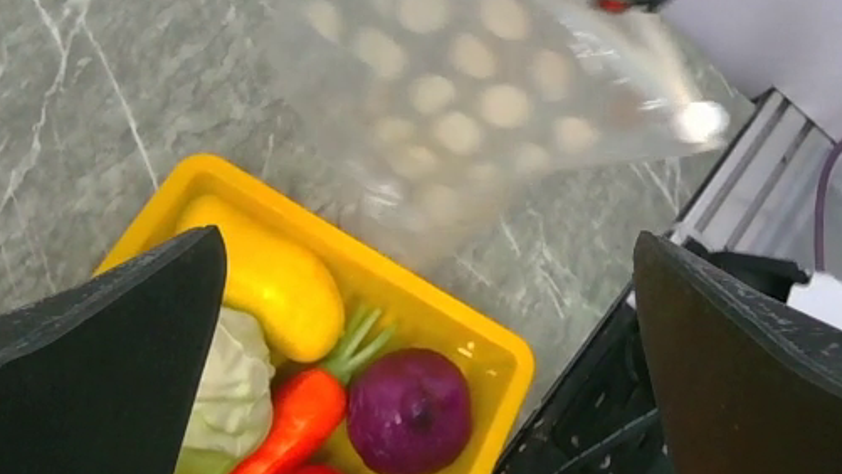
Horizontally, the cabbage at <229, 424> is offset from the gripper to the left.
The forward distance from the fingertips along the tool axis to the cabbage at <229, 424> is 1.8 inches.
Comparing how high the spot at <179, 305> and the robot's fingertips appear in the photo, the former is lower.
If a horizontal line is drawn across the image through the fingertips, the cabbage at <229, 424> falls below it.
